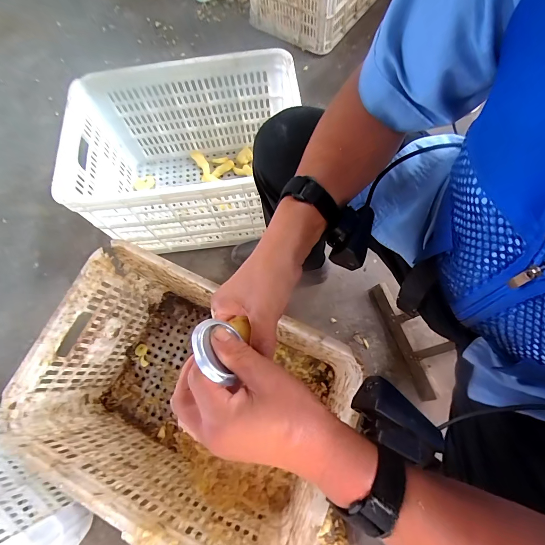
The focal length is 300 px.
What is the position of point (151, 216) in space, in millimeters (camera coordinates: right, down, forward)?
(-270, -123, 672)

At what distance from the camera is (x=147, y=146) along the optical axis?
0.89 m

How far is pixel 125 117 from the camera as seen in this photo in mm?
797

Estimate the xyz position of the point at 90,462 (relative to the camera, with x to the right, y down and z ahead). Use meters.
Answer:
(-0.304, 0.318, 0.504)

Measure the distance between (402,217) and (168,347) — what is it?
2.057ft

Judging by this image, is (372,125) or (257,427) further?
(372,125)

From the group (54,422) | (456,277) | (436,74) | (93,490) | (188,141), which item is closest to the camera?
(436,74)

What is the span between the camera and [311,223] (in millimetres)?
300

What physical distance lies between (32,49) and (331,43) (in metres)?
1.07

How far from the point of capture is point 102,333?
0.63 meters

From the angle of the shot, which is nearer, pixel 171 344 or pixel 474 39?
pixel 474 39

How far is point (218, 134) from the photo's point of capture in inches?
35.19

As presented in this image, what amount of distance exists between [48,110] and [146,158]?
42.5 centimetres

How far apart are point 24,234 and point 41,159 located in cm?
26.5

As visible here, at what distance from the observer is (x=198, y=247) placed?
854 millimetres

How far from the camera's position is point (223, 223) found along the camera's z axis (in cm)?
73.9

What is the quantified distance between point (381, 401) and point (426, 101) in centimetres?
26.0

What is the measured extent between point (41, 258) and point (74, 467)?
24.93 inches

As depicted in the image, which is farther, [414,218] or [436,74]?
[414,218]

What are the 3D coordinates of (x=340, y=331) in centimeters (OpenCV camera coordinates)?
(17.4, 15.0, 77.0)

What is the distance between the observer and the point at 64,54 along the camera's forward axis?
1089 millimetres

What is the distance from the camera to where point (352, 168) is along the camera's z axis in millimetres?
316

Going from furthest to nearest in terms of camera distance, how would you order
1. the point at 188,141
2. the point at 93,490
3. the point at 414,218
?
the point at 188,141 > the point at 93,490 > the point at 414,218
